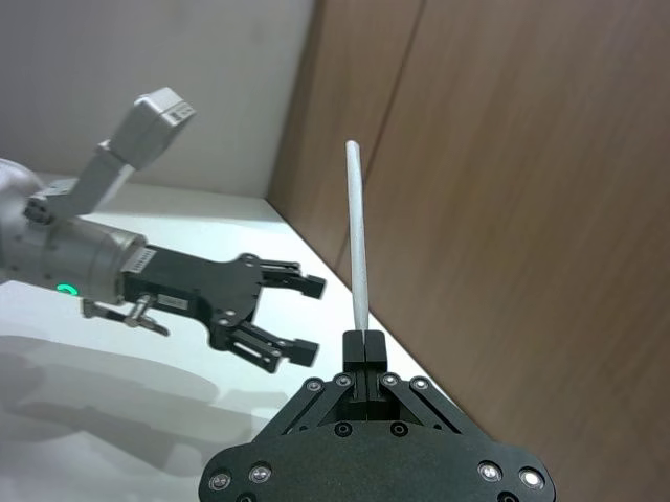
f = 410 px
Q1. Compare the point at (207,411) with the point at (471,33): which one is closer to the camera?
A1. the point at (207,411)

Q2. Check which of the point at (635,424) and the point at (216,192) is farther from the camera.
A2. the point at (216,192)

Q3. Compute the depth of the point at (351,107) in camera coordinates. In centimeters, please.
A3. 60.6 centimeters

